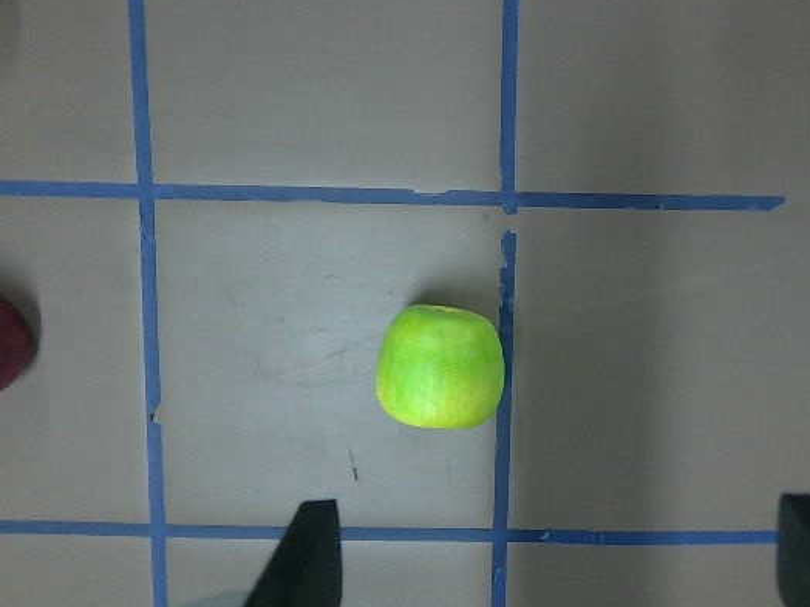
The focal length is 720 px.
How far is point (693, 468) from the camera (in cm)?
51.5
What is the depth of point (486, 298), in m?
0.492
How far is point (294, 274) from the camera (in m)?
0.485
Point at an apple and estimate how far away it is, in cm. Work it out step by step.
Pixel: (441, 360)
Edge pixels: (379, 361), (502, 373)
Apparent span = sqrt((502 - 379)^2 + (373 - 361)^2) = 124 px
Actual span ≈ 7.7 cm
Distance = focal length * actual span / apparent span = 720 * 7.7 / 124 = 44.7 cm
